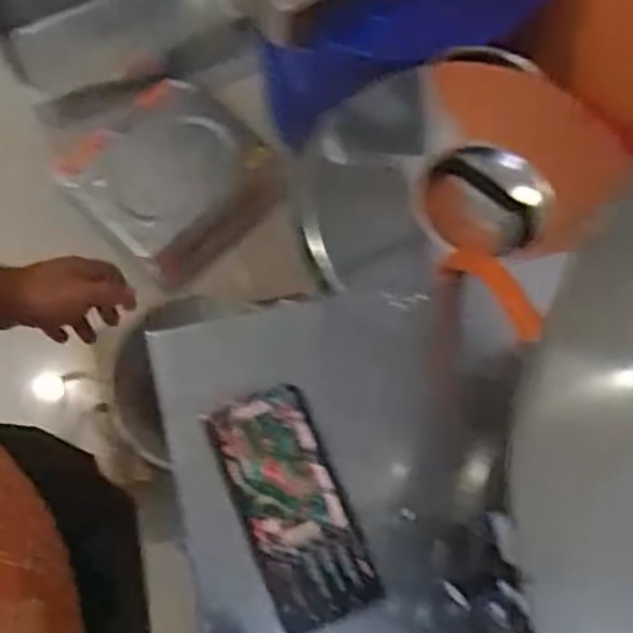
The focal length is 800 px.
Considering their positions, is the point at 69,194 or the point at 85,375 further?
the point at 69,194

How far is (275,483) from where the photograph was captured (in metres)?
0.55

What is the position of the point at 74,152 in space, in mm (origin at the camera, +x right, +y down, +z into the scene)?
(-465, -315, 1516)

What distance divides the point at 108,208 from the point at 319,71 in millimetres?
467

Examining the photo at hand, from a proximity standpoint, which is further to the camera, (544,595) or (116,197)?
(116,197)

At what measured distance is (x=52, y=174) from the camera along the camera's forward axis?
1.49m

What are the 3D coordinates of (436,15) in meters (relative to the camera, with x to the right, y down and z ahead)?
(0.190, -0.481, 1.320)

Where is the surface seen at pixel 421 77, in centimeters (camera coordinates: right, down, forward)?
(17.4, -39.9, 137.4)

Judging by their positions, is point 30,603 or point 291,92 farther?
point 291,92

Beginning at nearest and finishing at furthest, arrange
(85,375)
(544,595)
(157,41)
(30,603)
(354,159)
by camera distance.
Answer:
(30,603) → (544,595) → (85,375) → (354,159) → (157,41)

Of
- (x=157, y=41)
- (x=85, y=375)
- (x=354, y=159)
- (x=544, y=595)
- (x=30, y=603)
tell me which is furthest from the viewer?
(x=157, y=41)

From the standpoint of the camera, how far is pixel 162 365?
3.904 ft

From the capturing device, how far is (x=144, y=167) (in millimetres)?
1524

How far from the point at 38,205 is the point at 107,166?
0.497ft

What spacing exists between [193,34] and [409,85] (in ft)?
1.62

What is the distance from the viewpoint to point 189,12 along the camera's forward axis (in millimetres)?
1643

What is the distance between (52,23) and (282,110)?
544mm

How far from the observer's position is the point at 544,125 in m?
1.60

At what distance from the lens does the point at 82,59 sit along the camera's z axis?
165.5cm

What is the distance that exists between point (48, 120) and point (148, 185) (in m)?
0.27

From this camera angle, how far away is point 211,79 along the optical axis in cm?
158.6

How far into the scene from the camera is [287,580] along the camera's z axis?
0.52 m

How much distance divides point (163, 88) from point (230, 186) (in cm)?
25.5
